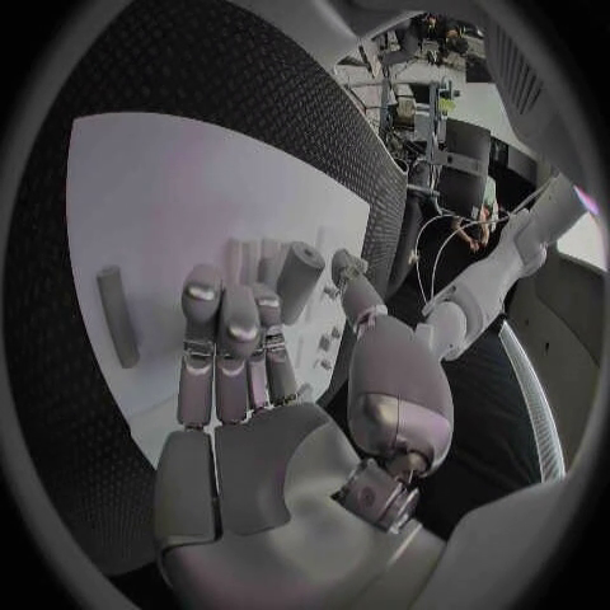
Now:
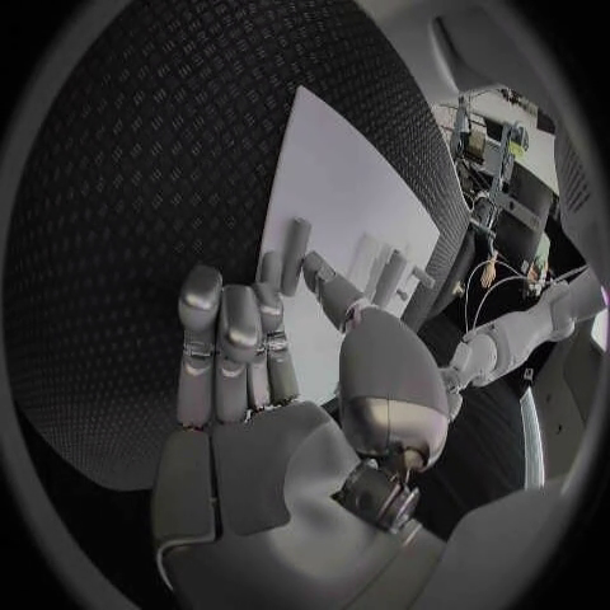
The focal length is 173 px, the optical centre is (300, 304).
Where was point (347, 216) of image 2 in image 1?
[190, 231]
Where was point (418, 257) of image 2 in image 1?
[347, 240]
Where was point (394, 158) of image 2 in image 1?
[257, 124]
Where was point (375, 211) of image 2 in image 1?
[241, 205]
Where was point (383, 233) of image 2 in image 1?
[269, 229]
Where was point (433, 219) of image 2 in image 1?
[358, 190]
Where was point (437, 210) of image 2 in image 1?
[360, 178]
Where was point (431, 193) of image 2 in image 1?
[344, 159]
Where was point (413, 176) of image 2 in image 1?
[303, 140]
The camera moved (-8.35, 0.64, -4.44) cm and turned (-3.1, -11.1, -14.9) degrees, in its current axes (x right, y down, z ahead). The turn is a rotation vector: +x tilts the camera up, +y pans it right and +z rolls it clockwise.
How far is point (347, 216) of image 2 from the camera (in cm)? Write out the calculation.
Match in image 1: (190, 231)
Lens distortion: too large to triangulate
Depth: about 14.8 cm
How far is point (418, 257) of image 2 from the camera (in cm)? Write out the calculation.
Match in image 1: (347, 240)
Lens distortion: too large to triangulate
Depth: about 28.0 cm
